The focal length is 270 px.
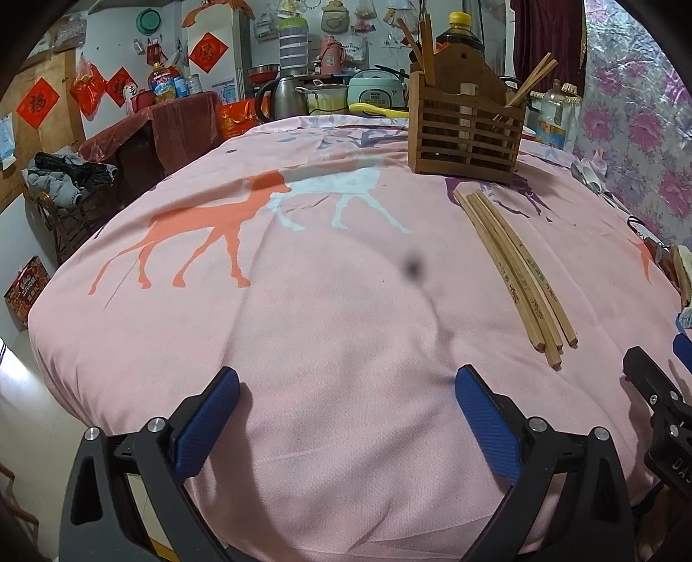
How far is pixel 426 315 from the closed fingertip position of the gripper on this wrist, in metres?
0.050

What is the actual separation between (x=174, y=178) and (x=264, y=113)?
2.491 ft

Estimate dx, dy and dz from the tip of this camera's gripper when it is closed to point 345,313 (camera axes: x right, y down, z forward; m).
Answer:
(-0.001, -0.024, 0.011)

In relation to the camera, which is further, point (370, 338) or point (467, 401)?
point (370, 338)

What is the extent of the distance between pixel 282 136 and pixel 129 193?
2.108 meters

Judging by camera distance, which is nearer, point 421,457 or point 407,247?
point 421,457

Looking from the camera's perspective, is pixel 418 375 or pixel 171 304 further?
pixel 171 304

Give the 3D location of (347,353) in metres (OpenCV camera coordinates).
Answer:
(0.000, 0.028, 0.124)

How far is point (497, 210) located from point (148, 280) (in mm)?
326

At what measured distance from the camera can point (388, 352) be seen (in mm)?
123

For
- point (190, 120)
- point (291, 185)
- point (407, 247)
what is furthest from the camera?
point (190, 120)

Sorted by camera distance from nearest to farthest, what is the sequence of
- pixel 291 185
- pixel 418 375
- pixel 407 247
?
pixel 418 375 < pixel 407 247 < pixel 291 185

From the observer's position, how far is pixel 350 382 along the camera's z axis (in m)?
0.113

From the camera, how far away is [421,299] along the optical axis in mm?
149

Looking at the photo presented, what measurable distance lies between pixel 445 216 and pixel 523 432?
201 mm

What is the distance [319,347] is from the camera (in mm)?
126

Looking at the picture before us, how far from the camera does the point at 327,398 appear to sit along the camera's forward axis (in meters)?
0.107

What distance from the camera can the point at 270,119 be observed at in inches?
34.40

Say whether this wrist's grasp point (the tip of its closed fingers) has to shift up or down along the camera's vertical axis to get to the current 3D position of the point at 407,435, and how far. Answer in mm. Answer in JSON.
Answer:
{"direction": "down", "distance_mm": 22}

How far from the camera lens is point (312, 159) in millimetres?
338

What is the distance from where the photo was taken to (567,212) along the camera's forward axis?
0.816 ft

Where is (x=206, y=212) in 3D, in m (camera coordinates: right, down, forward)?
(-0.145, -0.085, 0.238)

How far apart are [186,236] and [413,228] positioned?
0.201m

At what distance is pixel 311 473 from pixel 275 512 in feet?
0.076

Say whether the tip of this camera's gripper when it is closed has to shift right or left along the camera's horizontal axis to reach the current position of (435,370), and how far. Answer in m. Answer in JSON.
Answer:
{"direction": "right", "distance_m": 0.041}

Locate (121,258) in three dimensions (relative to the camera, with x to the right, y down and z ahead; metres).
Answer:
(-0.219, -0.035, 0.188)

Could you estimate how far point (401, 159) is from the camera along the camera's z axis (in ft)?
1.113
